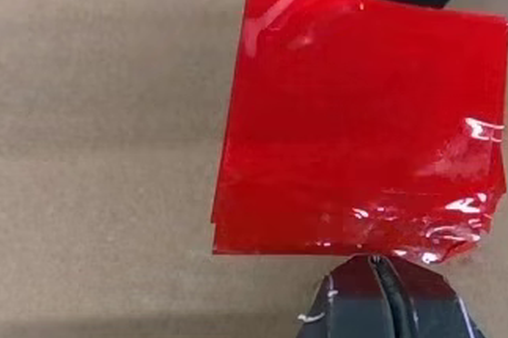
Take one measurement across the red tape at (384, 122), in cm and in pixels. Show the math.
True size ≈ 4.6 cm
Edges: (228, 116), (504, 128)
Size in pixels = √((504 − 228)² + (128 − 116)²) = 276 px
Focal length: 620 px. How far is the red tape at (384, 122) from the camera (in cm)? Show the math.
Depth = focal length × true size ÷ size in pixels = 620 × 4.6 ÷ 276 = 10.3 cm
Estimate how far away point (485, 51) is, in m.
0.105
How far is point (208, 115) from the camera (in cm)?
10.2
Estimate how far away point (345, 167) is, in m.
0.103
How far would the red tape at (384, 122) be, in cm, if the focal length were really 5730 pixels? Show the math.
Depth = focal length × true size ÷ size in pixels = 5730 × 4.6 ÷ 276 = 95.5 cm
